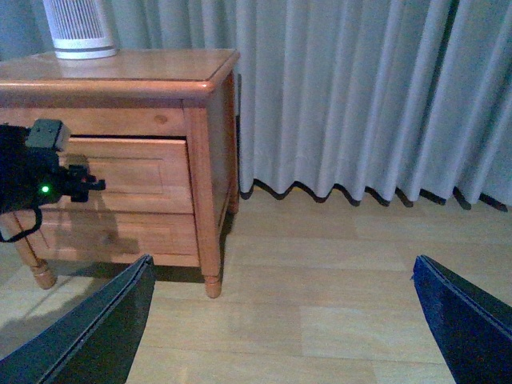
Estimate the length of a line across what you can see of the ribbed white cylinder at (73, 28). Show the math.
True size: about 11.7 cm
Edges: (50, 34), (107, 21)
Size in pixels = sqrt((107 - 50)^2 + (34 - 21)^2) = 58 px
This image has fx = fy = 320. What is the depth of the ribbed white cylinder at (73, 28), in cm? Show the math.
Depth = focal length * true size / size in pixels = 320 * 11.7 / 58 = 64.6 cm
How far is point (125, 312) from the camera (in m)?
0.082
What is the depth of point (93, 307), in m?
0.075
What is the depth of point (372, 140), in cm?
99.0
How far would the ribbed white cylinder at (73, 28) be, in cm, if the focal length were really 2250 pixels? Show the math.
Depth = focal length * true size / size in pixels = 2250 * 11.7 / 58 = 453.9 cm
